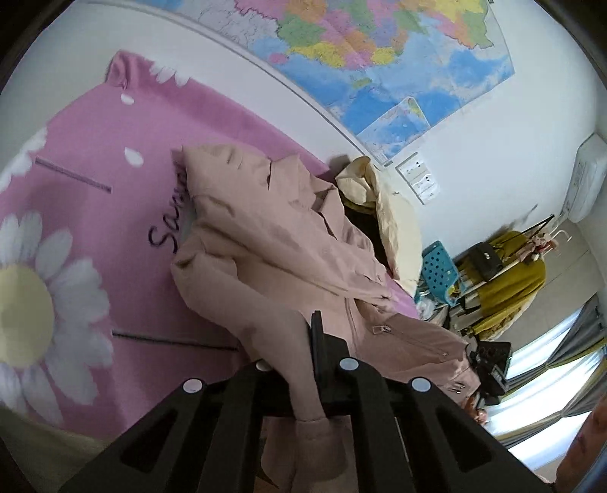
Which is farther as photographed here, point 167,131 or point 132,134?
point 167,131

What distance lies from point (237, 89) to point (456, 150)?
0.663 m

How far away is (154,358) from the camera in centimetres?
14.1

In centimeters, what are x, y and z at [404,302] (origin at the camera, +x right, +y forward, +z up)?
(28.6, 60.8, -12.1)

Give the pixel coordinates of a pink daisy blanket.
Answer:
(95, 152)

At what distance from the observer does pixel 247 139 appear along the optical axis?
1.496 ft

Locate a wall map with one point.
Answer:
(379, 49)

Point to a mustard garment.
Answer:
(508, 281)

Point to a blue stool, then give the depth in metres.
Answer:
[440, 269], 0.980 metres

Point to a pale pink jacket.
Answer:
(273, 243)

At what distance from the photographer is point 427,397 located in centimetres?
6.4

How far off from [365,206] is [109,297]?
1.857ft

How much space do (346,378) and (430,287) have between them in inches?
43.48

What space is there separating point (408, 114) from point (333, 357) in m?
0.611

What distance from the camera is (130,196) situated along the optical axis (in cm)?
19.7

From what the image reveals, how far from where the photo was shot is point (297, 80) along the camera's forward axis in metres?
0.378

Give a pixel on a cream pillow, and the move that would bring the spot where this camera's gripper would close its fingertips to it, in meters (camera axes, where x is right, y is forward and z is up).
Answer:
(395,228), offset (0.230, 0.419, 0.112)

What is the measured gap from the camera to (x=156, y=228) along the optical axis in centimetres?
20.5

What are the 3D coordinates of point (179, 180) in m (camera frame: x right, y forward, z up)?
(-0.158, 0.260, 0.102)

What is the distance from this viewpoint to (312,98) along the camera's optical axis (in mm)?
419

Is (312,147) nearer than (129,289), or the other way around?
(129,289)

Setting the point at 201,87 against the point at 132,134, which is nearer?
the point at 132,134

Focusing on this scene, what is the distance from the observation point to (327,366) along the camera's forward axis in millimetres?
87
